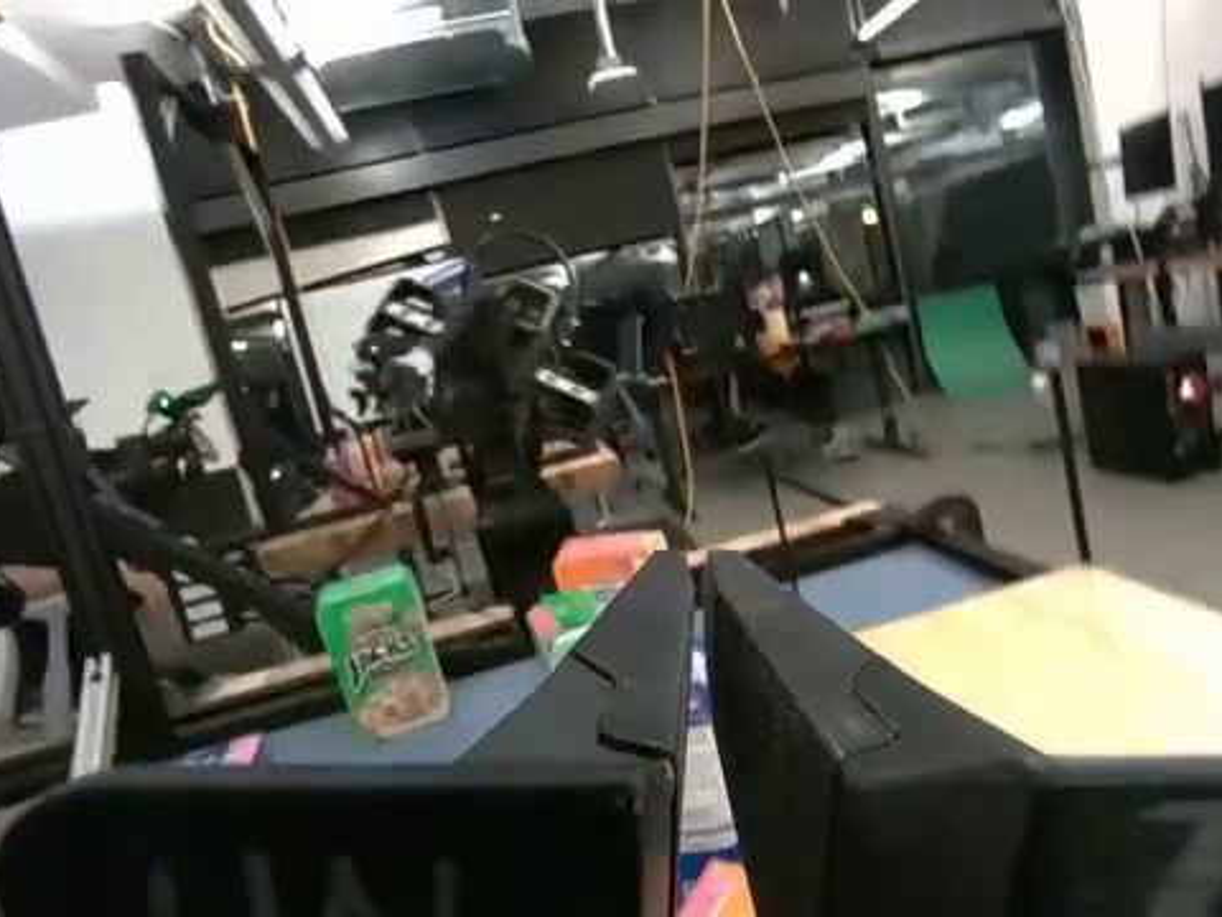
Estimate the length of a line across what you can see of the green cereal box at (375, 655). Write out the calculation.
Real size ≈ 7.8 cm
Endpoints: (334, 669), (430, 637)
Size in pixels = sqrt((430 - 334)^2 + (669 - 637)^2) = 101 px
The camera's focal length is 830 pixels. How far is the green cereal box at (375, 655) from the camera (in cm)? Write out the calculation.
Depth = focal length * real size / size in pixels = 830 * 7.8 / 101 = 64.1 cm
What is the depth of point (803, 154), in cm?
383.7
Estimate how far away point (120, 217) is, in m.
2.726
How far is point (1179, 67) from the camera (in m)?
3.645
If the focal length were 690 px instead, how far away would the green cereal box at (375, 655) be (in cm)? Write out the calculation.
Depth = focal length * real size / size in pixels = 690 * 7.8 / 101 = 53.3 cm
